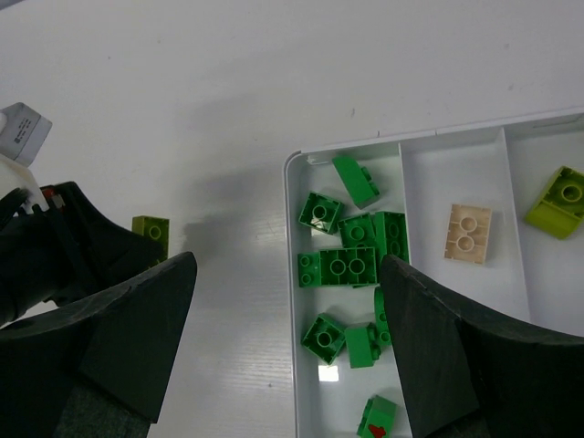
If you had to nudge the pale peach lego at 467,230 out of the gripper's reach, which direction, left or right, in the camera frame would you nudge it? Right
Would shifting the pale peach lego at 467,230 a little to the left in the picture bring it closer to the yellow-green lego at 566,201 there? No
